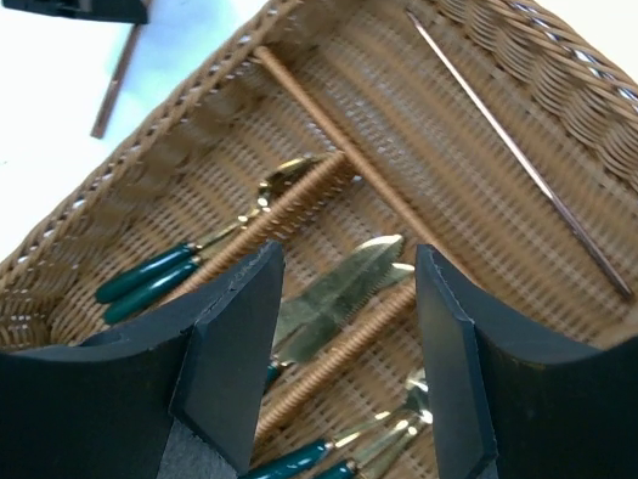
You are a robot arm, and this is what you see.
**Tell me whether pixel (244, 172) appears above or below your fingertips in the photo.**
above

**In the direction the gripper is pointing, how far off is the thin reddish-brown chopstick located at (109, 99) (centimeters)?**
about 22.2cm

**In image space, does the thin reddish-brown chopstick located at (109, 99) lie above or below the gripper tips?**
above

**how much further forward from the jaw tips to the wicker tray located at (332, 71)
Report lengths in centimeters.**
about 19.9cm

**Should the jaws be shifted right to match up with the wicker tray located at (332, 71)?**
nope

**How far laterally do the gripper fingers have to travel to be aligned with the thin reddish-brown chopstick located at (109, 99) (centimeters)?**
left by 20.2cm

